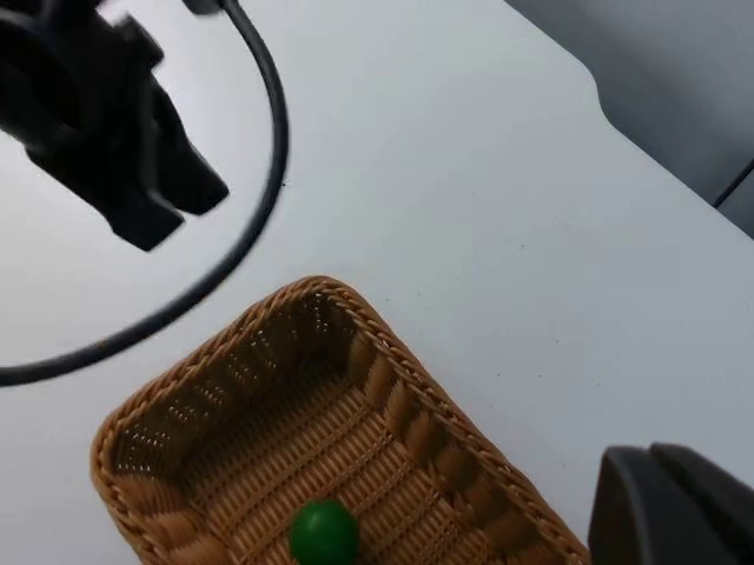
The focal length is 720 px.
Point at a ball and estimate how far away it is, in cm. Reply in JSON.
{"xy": [324, 533], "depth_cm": 42.4}
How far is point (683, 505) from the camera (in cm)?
9.8
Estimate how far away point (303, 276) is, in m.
0.54
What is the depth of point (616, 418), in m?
0.51
